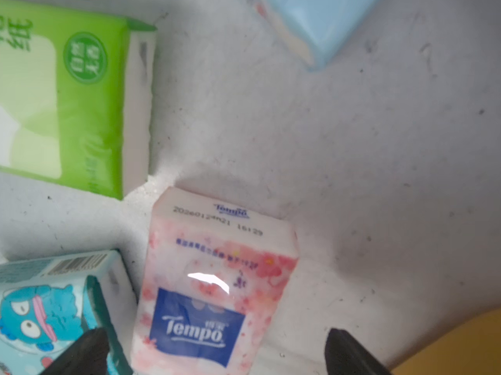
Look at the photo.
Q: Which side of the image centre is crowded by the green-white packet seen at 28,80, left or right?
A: left
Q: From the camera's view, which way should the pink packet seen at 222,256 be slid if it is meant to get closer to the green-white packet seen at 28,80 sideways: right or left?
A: left
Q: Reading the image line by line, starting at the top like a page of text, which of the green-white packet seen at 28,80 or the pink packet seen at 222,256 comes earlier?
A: the green-white packet
